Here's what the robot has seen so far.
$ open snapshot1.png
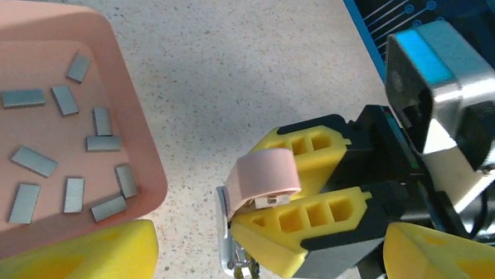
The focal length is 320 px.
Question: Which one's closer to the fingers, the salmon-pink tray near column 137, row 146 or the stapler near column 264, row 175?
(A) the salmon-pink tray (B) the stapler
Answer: B

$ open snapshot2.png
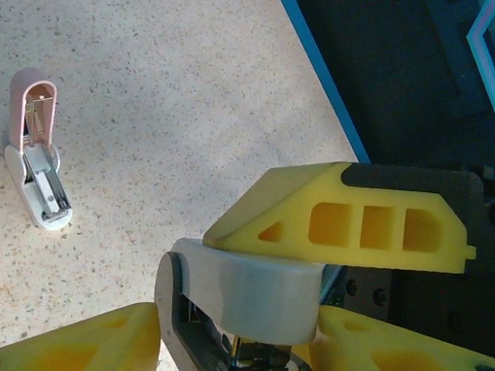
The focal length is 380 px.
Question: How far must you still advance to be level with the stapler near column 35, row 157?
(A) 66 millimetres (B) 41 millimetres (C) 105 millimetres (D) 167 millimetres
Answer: D

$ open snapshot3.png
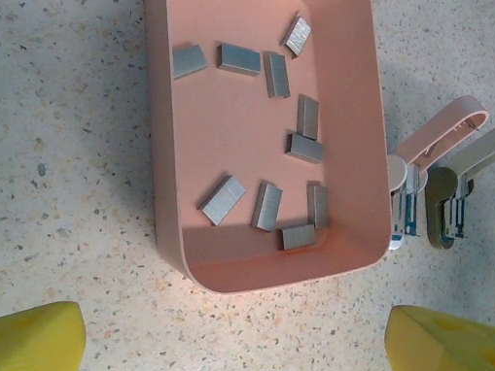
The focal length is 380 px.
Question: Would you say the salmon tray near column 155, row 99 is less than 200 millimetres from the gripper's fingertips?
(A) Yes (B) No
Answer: A

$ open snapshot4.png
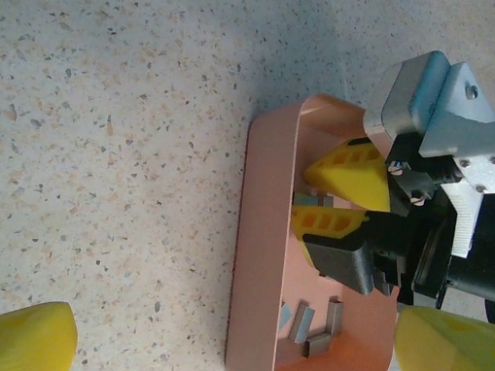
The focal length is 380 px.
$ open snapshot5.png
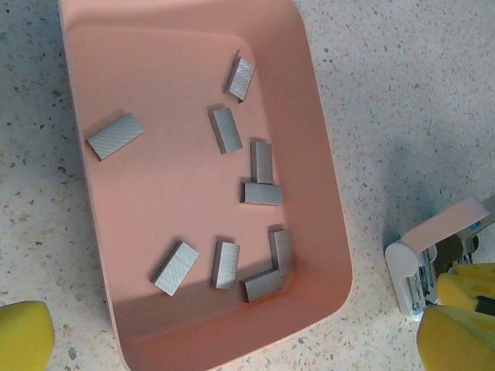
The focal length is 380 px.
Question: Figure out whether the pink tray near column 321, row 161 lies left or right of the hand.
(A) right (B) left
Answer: A

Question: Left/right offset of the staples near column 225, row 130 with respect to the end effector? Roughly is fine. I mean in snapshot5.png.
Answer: 5 millimetres to the left

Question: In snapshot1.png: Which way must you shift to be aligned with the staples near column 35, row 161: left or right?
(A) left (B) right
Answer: A

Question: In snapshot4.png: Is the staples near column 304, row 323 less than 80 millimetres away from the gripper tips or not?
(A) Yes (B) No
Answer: B

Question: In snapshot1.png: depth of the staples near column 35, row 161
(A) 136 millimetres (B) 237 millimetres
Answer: B

